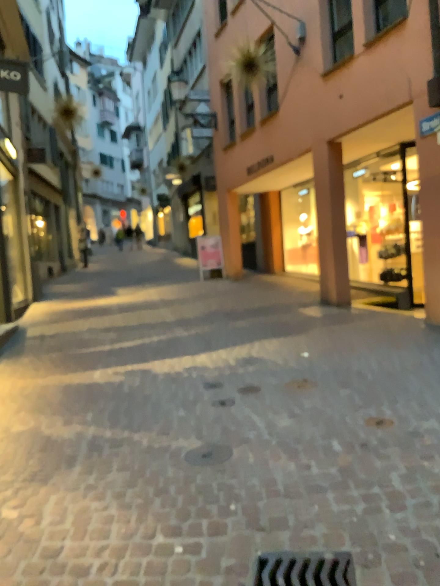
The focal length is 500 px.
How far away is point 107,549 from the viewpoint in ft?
6.79

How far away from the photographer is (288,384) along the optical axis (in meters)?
4.07

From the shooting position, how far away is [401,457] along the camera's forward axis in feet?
8.80

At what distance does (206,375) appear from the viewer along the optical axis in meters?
4.44

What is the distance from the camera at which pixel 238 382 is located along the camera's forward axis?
13.8ft

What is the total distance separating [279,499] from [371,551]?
53 centimetres

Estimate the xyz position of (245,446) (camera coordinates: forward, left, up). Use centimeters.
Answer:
(297, -16, -96)

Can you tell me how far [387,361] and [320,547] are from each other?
2.64 m

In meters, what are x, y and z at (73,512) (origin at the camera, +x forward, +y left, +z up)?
(2.34, 0.69, -1.07)

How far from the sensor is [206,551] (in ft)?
6.67

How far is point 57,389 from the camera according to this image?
14.0ft

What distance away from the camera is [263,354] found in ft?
16.2

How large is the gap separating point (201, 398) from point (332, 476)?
1.49 m

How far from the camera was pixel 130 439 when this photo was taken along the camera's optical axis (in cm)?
314

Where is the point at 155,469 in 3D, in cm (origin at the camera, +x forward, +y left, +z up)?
(273, 35, -101)

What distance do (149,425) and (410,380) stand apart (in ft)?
6.78
